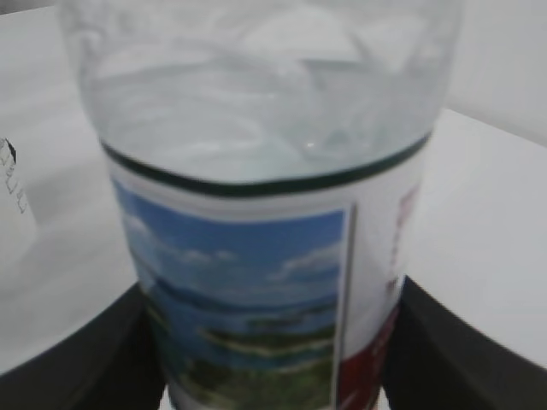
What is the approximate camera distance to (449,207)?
357 mm

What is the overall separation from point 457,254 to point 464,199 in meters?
0.074

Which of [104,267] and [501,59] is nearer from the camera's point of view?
[104,267]

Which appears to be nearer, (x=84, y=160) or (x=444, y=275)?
(x=444, y=275)

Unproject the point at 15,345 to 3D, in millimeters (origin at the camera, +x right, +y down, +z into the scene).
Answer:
(-153, 92, 248)

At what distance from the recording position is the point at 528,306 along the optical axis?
0.276 meters

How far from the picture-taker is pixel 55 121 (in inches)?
18.31

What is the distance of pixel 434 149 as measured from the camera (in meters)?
0.431

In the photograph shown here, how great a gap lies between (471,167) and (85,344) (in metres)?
0.402

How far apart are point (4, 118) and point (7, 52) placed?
8.62 inches

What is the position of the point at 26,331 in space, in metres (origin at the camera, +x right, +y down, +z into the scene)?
(-0.151, 0.086, 0.256)

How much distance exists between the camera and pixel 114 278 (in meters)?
0.290

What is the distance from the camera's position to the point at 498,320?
266 mm

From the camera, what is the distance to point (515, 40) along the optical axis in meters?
0.418

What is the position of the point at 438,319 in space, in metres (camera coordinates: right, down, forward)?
(0.032, 0.025, 0.082)

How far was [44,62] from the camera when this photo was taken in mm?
598

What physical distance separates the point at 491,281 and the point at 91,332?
0.285 meters

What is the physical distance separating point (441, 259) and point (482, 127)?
9.13 inches

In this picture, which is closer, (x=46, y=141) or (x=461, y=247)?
(x=461, y=247)

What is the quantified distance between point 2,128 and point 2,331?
0.282 m

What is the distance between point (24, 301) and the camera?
274 millimetres
